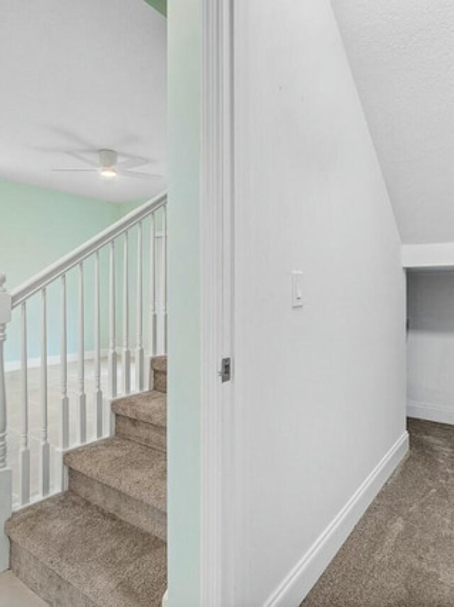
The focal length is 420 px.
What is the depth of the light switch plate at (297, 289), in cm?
137.2
